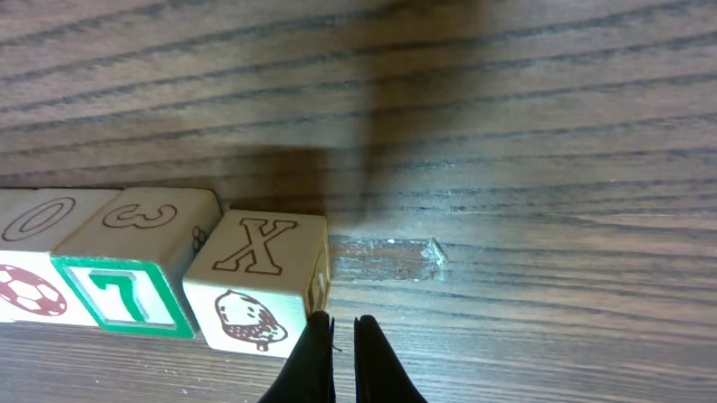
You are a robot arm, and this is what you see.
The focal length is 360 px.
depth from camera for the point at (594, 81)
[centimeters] ~7.7 cm
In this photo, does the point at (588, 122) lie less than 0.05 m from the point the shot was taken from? no
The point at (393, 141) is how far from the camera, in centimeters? ~9.1 cm
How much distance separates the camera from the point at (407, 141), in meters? ~0.090 m
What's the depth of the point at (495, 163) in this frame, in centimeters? ~9.1 cm
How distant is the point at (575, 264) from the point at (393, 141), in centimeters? ~6.7 cm
